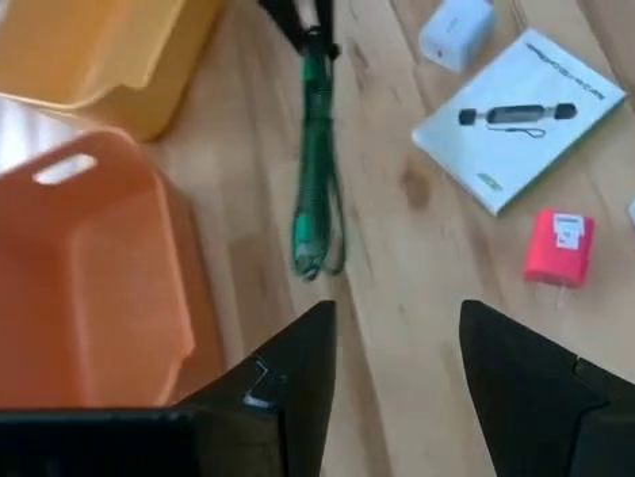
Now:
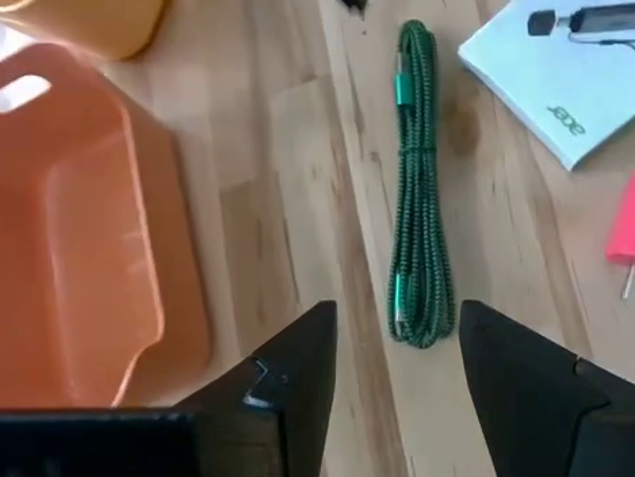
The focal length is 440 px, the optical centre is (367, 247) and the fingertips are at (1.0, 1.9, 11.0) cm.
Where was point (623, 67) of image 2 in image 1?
[523, 146]
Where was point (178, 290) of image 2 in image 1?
[199, 320]
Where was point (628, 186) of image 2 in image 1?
[535, 225]
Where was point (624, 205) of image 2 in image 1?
[531, 237]
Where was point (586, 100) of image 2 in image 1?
[502, 168]
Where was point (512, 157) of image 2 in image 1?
[455, 209]
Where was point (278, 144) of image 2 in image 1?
[277, 203]
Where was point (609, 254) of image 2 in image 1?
[526, 271]
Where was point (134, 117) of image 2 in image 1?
[165, 184]
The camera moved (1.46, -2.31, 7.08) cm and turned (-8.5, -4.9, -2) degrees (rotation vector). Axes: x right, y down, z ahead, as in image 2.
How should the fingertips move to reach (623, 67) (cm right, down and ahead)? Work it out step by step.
Match in image 1: (523, 146)
Lens distortion: small
Without the rotation = (523, 146) rotated by (8.5, 4.9, 2) degrees = (580, 76)
Parallax in x = 580 - 623 = -43 px
Pixels from centre = 580 - 367 = 213 px
Depth = (focal length * move right - pixels from centre * move ahead) / parallax = (440 * 1.46 - 213 * 7.08) / (-43) = (642.4 - 1508.04) / (-43) = -865.64 / (-43) = 20.1 cm
Right of the camera ≈ 11.8 cm
Down from the camera ≈ -8.4 cm
Offset = (right, down, depth) - fingertips = (11.8, -8.4, 20.1) - (1.0, 1.9, 11.0) = (10.8, -10.3, 9.1) cm
Between the fingers? no
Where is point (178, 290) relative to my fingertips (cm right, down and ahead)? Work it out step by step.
Match in image 1: (199, 320)
Lens distortion: small
Without the rotation = (199, 320) rotated by (8.5, 4.9, 2) degrees = (241, 248)
Parallax in x = 241 - 178 = 63 px
Pixels from centre = 241 - 367 = -126 px
Depth = (focal length * move right - pixels from centre * move ahead) / parallax = (440 * 1.46 - (-126) * 7.08) / 63 = (642.4 - (-892.08)) / 63 = 1534.48 / 63 = 24.4 cm
Right of the camera = (x - centre x) * depth / focal length = (178 - 367) * 24.4 / 440 = -10.5 cm
Down from the camera = (y - centre y) * depth / focal length = (290 - 247) * 24.4 / 440 = 2.4 cm
Offset = (right, down, depth) - fingertips = (-10.5, 2.4, 24.4) - (1.0, 1.9, 11.0) = (-11.5, 0.5, 13.4) cm
Between the fingers? no
